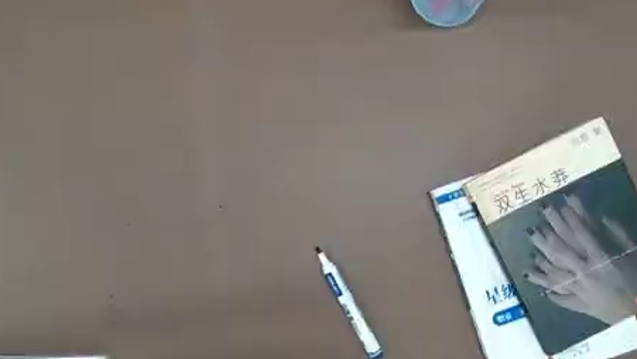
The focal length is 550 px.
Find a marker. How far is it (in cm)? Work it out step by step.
Location: (339, 289)
Edge pixels: (316, 247), (378, 358)
Size in pixels = √((378 - 316)² + (358 - 247)²) = 127 px
Real size ≈ 13.9 cm
Depth = focal length × real size / size in pixels = 550 × 13.9 / 127 = 60.2 cm
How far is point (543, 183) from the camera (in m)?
0.589
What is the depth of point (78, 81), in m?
0.603
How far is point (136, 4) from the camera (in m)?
0.607
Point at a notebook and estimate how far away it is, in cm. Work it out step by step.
Location: (575, 239)
Edge pixels: (533, 150), (616, 322)
Size in pixels = √((616 - 533)² + (322 - 150)²) = 191 px
Real size ≈ 20.9 cm
Depth = focal length × real size / size in pixels = 550 × 20.9 / 191 = 60.2 cm
